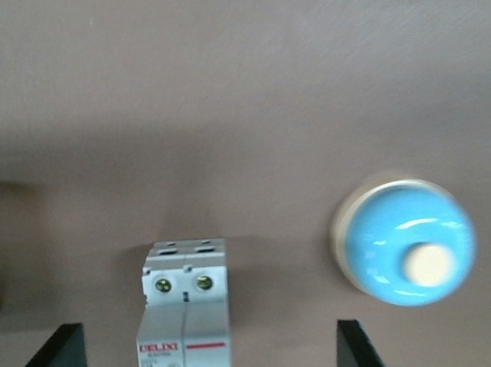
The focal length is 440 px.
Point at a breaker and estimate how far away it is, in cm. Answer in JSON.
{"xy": [183, 336], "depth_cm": 16.6}
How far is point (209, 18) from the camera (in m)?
0.206
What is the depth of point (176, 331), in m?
0.168
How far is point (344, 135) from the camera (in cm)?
21.9
